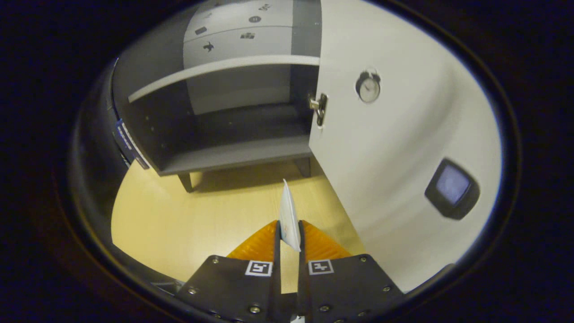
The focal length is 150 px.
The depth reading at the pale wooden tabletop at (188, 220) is 0.276 m.
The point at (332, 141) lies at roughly 0.203 m from the camera.
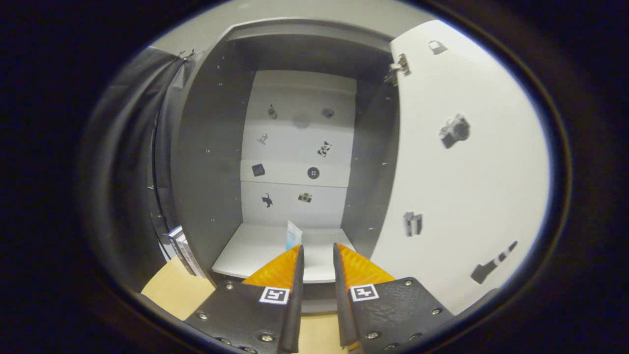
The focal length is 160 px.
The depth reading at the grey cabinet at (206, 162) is 0.256 m.
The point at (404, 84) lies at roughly 0.199 m from the camera.
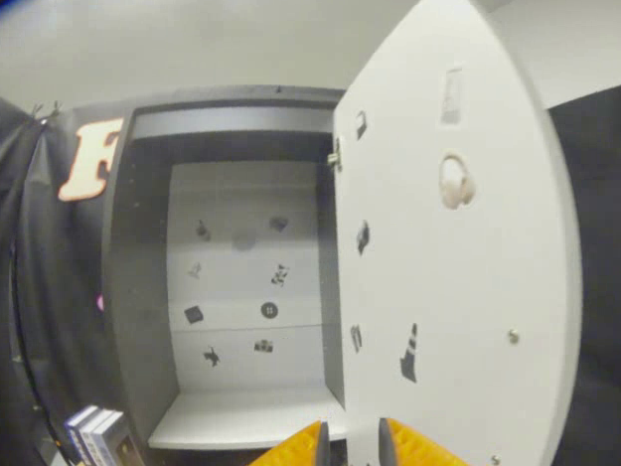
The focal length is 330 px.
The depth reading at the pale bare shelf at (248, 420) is 0.472 m.
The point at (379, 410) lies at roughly 0.308 m from the camera.
